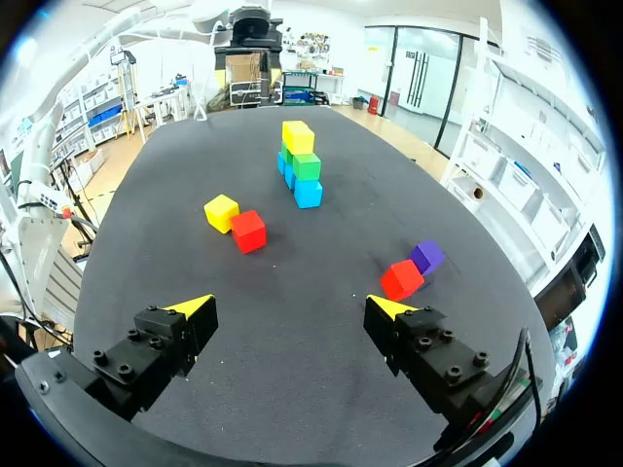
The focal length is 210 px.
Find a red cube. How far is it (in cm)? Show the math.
Pixel: (247, 226)
Opposite edges: (242, 214), (256, 248)
Size in pixels = √((256 − 242)² + (248 − 214)²) = 37 px
Real size ≈ 4.0 cm
Distance from the camera = focal length × real size ÷ size in pixels = 210 × 4.0 ÷ 37 = 22.7 cm
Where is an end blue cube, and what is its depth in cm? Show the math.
Pixel: (308, 192)
Opposite edges: (294, 195), (321, 193)
Size in pixels = √((321 − 294)² + (195 − 193)²) = 27 px
Real size ≈ 3.6 cm
Distance from the camera = focal length × real size ÷ size in pixels = 210 × 3.6 ÷ 27 = 28.0 cm
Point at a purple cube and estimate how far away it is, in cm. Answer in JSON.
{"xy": [426, 255], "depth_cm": 19.6}
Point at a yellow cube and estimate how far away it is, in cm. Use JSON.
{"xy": [221, 208], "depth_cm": 22.2}
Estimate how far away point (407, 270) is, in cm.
17.7
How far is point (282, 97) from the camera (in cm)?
326.9
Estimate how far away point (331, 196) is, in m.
0.299
